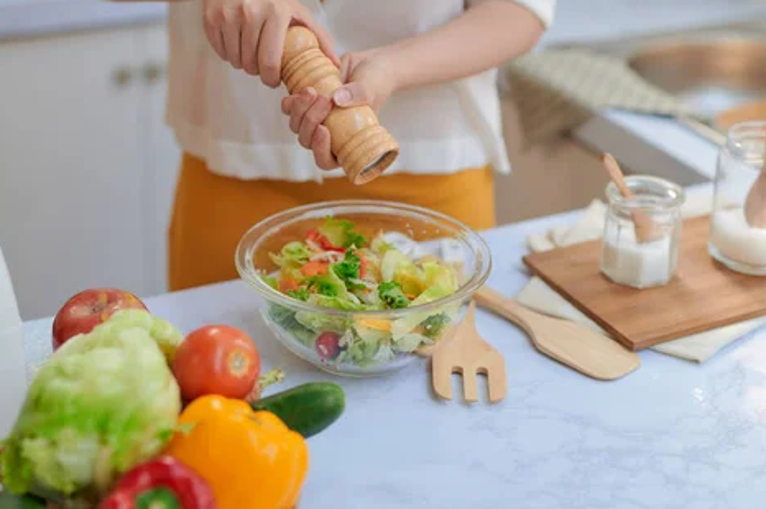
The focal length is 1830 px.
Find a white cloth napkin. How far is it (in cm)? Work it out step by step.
Position in the image: (595, 232)
Edges: (530, 245), (747, 334)
Size in pixels = sqrt((747 - 530)^2 + (334 - 245)^2) = 235 px
True size: about 22.0 cm
Distance = focal length * true size / size in pixels = 1830 * 22.0 / 235 = 171.3 cm
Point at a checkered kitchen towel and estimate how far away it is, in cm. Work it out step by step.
Position in the image: (576, 91)
Edges: (502, 89), (678, 102)
Size in pixels = sqrt((678 - 502)^2 + (102 - 89)^2) = 176 px
True size: about 23.1 cm
Distance = focal length * true size / size in pixels = 1830 * 23.1 / 176 = 240.2 cm
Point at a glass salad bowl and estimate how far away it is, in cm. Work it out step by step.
Position in the image: (362, 279)
Edges: (244, 279), (484, 279)
Size in pixels = 484 - 244 = 240 px
True size: about 20.9 cm
Distance = focal length * true size / size in pixels = 1830 * 20.9 / 240 = 159.4 cm
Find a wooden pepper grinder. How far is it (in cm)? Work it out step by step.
Position in the image: (341, 123)
Edges: (288, 30), (380, 174)
Size in pixels = sqrt((380 - 288)^2 + (174 - 30)^2) = 171 px
True size: about 14.7 cm
Distance = focal length * true size / size in pixels = 1830 * 14.7 / 171 = 157.3 cm
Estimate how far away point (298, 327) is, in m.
1.57
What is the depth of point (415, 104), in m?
1.91
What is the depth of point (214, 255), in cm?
197.1
